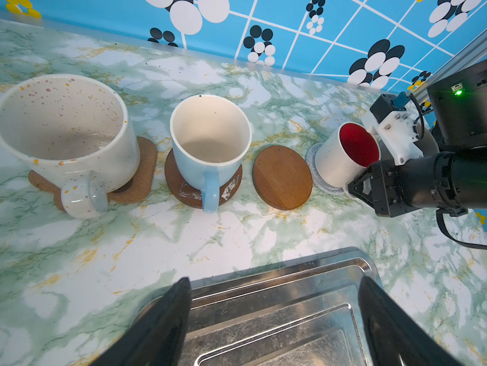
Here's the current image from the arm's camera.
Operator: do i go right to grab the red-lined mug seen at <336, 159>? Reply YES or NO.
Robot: YES.
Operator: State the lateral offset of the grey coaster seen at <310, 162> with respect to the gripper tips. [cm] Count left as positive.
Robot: -7.4
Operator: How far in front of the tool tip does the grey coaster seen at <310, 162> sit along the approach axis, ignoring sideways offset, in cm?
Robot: 29.2
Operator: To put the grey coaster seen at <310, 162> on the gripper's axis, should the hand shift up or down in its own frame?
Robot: down
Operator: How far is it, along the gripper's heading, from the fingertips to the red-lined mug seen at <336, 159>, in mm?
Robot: 237
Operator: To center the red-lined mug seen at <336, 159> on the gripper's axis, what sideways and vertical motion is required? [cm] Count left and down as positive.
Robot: [-10.3, 4.5]
